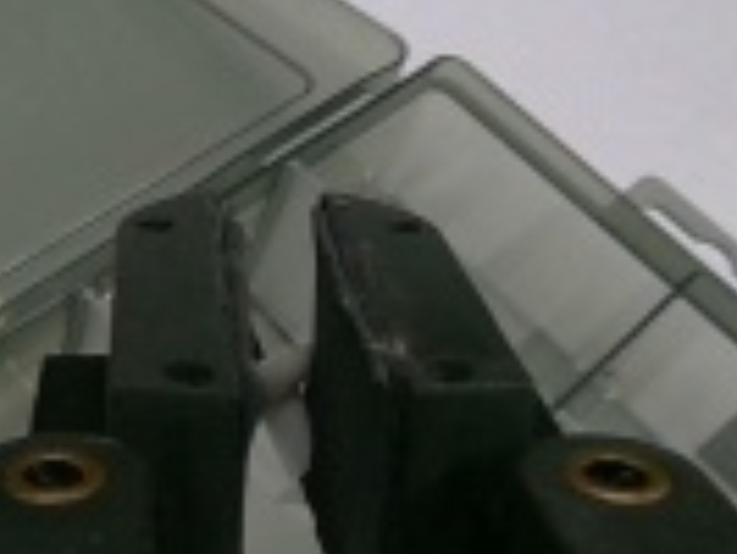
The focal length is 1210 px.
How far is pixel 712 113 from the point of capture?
329mm

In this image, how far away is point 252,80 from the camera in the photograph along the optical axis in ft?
0.86

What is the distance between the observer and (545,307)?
0.25 meters

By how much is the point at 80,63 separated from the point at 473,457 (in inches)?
7.91

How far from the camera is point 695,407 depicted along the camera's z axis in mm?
248

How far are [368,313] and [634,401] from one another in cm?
17.7

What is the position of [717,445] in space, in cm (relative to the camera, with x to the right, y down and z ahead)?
(6.8, 3.4, 24.9)

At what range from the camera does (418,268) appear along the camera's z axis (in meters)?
0.10

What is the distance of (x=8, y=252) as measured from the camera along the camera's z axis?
0.748 feet

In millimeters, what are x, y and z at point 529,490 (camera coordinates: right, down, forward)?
(9, 13, 75)

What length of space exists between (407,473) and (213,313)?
19 mm

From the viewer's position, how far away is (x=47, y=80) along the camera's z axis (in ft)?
0.84

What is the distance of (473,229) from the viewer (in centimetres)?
25.2

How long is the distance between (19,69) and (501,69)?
0.12m

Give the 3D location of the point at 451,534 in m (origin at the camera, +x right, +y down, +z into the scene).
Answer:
(0.005, 0.017, 0.082)

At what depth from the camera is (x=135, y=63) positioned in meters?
0.26
